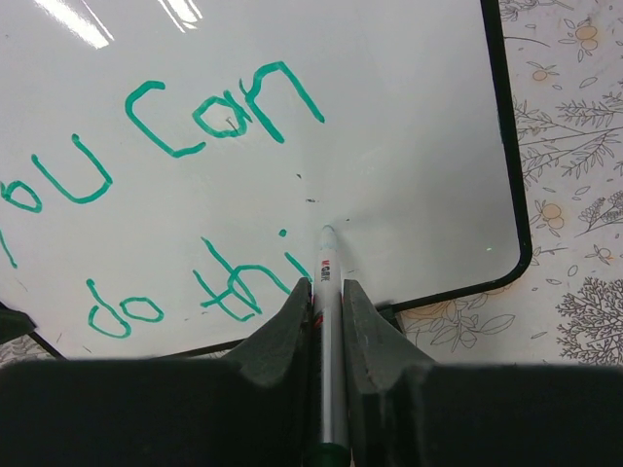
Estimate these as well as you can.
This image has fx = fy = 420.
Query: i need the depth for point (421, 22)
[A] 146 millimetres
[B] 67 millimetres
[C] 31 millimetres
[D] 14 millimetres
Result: A
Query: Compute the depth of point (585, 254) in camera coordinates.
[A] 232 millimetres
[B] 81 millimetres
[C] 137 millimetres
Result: A
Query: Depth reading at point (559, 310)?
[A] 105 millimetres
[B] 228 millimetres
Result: B
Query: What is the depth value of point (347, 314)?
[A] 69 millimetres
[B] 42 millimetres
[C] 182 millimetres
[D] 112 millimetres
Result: D
